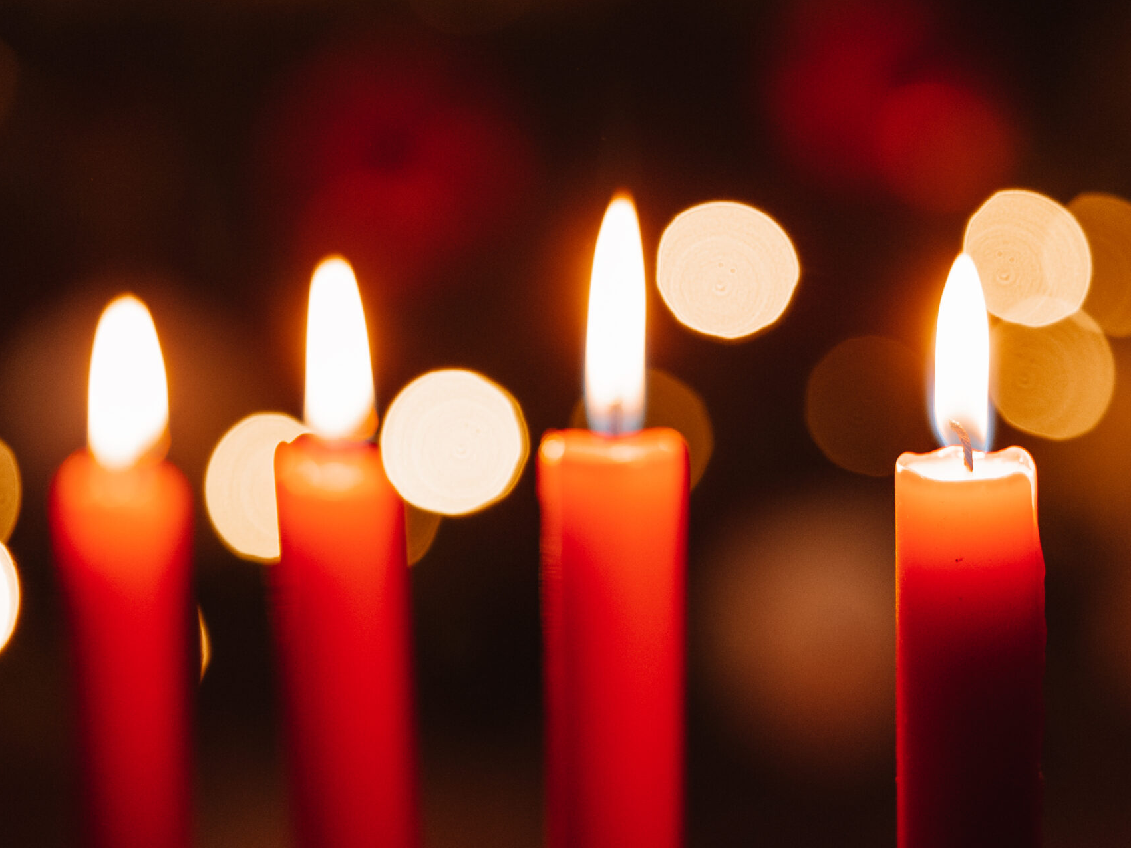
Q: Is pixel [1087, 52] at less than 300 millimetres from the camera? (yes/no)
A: no
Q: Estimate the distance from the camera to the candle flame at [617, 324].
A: 307 millimetres
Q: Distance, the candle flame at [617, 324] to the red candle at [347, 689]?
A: 77 millimetres
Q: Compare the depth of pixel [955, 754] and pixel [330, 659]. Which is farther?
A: pixel [330, 659]
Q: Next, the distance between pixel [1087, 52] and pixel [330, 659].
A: 270 millimetres
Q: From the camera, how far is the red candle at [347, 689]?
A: 328 millimetres
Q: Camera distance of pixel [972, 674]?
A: 277 millimetres
